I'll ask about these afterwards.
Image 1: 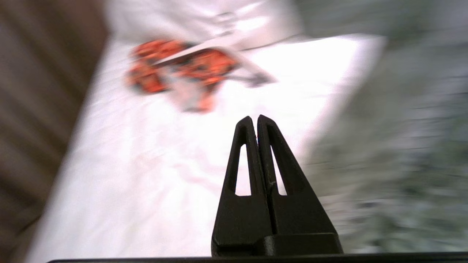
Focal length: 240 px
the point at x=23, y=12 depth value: 1312 mm
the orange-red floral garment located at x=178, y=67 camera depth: 870 mm
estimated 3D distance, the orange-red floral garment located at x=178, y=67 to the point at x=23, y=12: 1169 mm
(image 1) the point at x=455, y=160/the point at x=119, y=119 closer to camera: the point at x=455, y=160
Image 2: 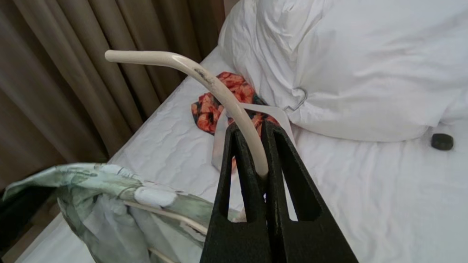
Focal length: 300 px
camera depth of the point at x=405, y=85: 847 mm
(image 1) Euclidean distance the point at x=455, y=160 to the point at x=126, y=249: 695 mm
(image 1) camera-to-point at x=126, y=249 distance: 492 mm
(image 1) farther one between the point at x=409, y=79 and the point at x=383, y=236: the point at x=409, y=79
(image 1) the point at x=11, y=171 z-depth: 1092 mm
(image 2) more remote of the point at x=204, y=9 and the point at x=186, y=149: the point at x=204, y=9
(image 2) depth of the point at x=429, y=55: 837 mm
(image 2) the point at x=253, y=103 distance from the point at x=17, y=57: 1176 mm
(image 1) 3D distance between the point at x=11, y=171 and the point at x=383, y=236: 1483 mm
